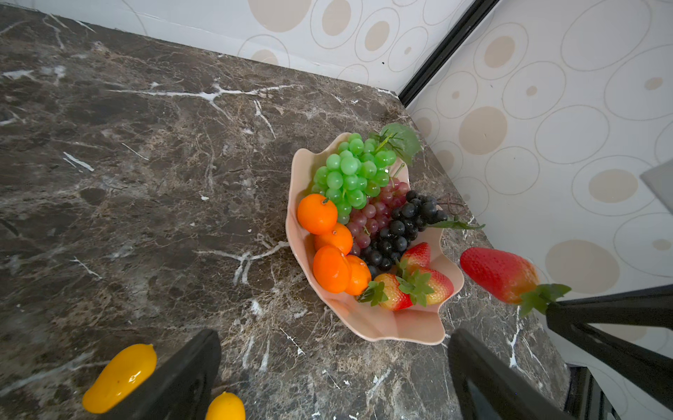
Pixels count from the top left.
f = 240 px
Quick one: depth of the point at 260,113?
=> 0.356 meters
Can you see whether the point at 80,284 or the point at 300,401 is farther from the camera?
=> the point at 300,401
How far into the scene is the point at 231,230, counting from the camera?
=> 0.253 meters
Which is further into the scene, the point at 177,153 or the point at 256,319?
=> the point at 177,153
From the camera, how far is the point at 439,109?
=> 0.645 meters
In three-dimensional space, how far apart are the point at 260,113 and the point at 300,401?
=> 0.342 meters
